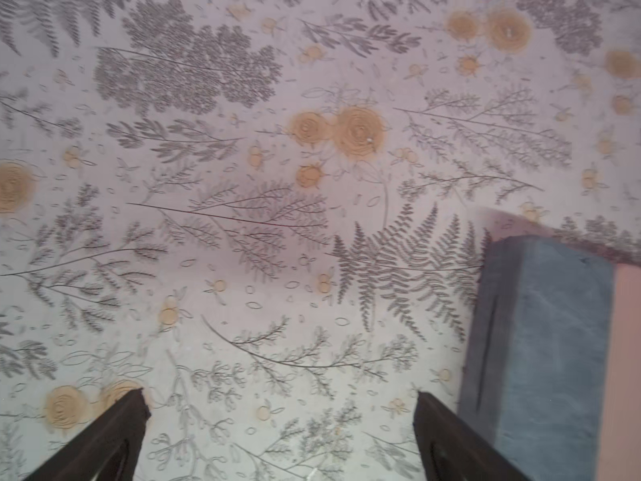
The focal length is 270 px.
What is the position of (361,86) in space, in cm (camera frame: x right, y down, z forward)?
(3.3, -12.2, 23.8)

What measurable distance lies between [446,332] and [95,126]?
31.4 cm

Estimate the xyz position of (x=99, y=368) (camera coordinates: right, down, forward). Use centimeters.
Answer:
(-15.5, 8.4, 16.9)

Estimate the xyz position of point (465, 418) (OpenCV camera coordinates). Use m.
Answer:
(0.098, 0.114, 0.195)

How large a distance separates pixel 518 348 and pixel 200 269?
21.8cm

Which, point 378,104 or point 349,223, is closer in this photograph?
point 349,223

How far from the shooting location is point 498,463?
2.68 inches

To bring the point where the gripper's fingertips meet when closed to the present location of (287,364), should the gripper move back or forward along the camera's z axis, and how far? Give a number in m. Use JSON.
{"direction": "forward", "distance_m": 0.097}

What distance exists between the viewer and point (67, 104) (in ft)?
0.65

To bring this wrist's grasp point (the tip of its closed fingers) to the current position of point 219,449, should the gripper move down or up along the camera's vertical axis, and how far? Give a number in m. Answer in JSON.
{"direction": "down", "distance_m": 0.081}

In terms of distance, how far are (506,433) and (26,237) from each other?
0.35 meters

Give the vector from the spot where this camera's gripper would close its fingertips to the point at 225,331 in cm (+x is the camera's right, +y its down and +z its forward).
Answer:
(-5.8, 0.9, 9.4)

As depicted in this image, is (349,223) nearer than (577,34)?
Yes

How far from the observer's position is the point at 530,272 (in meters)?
0.20

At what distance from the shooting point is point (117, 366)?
17.1cm

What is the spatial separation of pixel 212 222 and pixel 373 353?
15.2 cm

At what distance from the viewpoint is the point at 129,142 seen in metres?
0.20

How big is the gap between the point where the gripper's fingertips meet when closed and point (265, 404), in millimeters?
109

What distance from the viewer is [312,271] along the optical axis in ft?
0.67

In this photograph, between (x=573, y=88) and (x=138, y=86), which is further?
(x=573, y=88)

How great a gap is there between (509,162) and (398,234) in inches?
4.44

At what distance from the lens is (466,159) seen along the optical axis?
0.790 ft

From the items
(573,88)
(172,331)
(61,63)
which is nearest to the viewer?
(172,331)

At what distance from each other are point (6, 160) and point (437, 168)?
0.34 meters

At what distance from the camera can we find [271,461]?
0.18 metres

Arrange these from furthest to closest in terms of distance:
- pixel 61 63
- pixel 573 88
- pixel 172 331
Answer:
pixel 573 88 > pixel 61 63 > pixel 172 331

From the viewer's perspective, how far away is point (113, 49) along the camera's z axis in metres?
0.21
